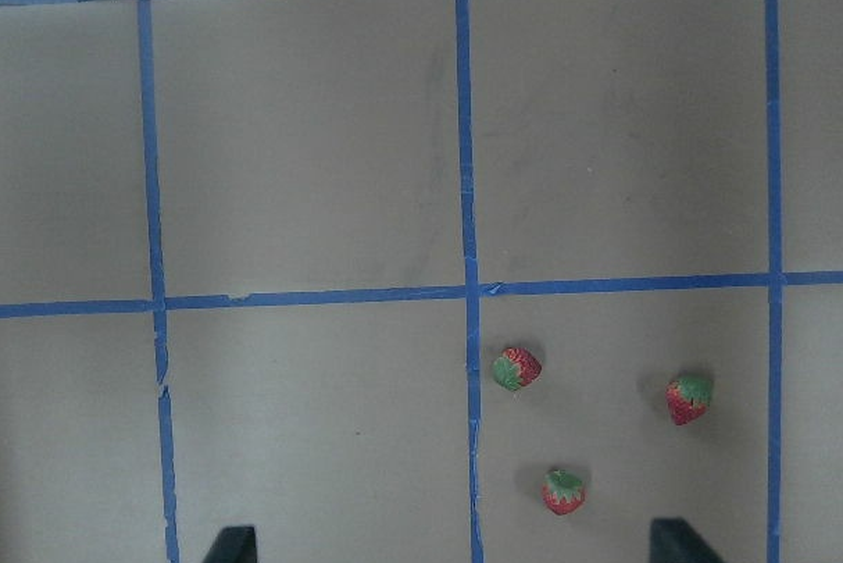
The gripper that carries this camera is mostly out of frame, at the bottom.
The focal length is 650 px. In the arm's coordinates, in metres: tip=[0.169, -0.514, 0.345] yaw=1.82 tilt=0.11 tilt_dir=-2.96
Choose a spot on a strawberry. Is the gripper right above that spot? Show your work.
Strawberry: at (517, 369)
Where the gripper would land: (418, 379)
Gap right in the image ≈ 0.074 m
Gap up in the image ≈ 0.009 m
Image right, in the arm's axes = (cos(yaw), sin(yaw)) = (cos(1.82), sin(1.82)) = (-0.247, 0.969)
Image up, in the arm's axes = (-sin(yaw), cos(yaw)) = (-0.969, -0.247)
Move = gap right · image right + gap up · image up = 0.074 · (-0.247, 0.969) + 0.009 · (-0.969, -0.247) = (-0.027, 0.069) m
Goal = tip + move = (0.169, -0.514) + (-0.027, 0.069) = (0.142, -0.445) m
Length of the move = √((-0.027)² + 0.069²) = 0.074 m
Lined up (within 0.02 m)? 0.074 ≥ 0.02, so no
